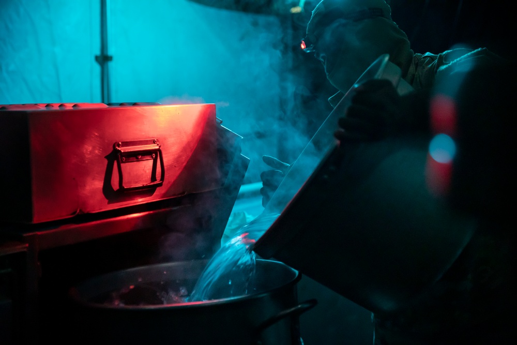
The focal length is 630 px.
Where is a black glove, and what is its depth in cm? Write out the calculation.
Pixel: (382, 112)
Edges: (338, 121), (428, 103)
Size in the image = √((428 - 338)² + (121 - 103)²) = 92 px
Real size ≈ 15.6 cm
Depth = focal length × real size / size in the image = 630 × 15.6 / 92 = 106.8 cm
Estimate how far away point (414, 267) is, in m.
1.152
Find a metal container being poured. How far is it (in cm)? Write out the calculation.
Pixel: (365, 214)
Edges: (325, 121), (402, 305)
Size in the image = √((402 - 325)² + (305 - 121)²) = 199 px
Real size ≈ 35.2 cm
Depth = focal length × real size / size in the image = 630 × 35.2 / 199 = 111.4 cm
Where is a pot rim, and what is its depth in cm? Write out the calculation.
Pixel: (180, 306)
Edges: (72, 300), (300, 279)
Size in the image = √((300 - 72)² + (300 - 279)²) = 229 px
Real size ≈ 40.9 cm
Depth = focal length × real size / size in the image = 630 × 40.9 / 229 = 112.5 cm
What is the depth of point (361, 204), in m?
1.080
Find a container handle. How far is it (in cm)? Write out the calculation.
Pixel: (287, 314)
Edges: (256, 328), (317, 300)
Size in the image = √((317 - 256)² + (328 - 300)²) = 67 px
Real size ≈ 12.5 cm
Depth = focal length × real size / size in the image = 630 × 12.5 / 67 = 117.5 cm
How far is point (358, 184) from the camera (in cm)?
106.1
